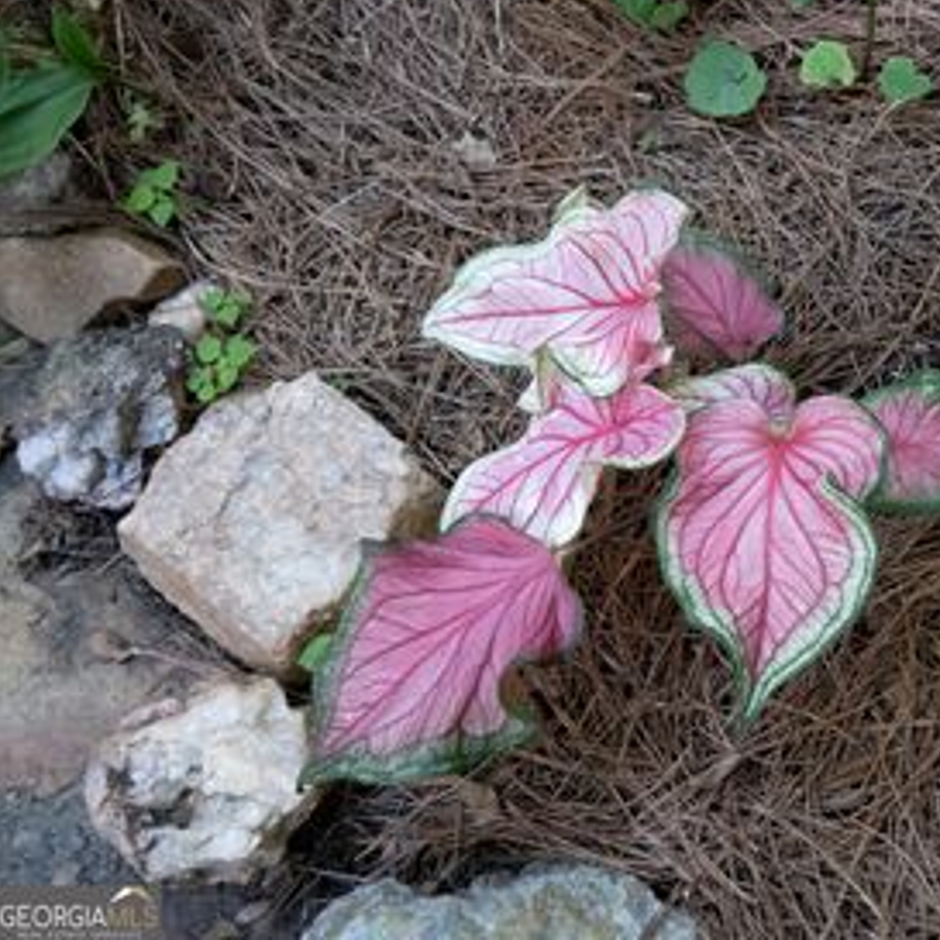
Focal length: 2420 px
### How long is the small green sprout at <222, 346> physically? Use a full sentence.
Taking its longest dimension, the small green sprout at <222, 346> measures about 5.8 centimeters.

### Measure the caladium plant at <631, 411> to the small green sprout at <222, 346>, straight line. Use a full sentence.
The 3D distance between the caladium plant at <631, 411> and the small green sprout at <222, 346> comes to 27.1 centimeters.

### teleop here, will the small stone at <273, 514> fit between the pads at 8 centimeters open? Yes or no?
no

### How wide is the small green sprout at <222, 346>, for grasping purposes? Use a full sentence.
The small green sprout at <222, 346> has a width of 2.9 centimeters.

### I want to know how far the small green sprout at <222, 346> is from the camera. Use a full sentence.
From the viewpoint of this photo, the small green sprout at <222, 346> is 124.3 centimeters away.

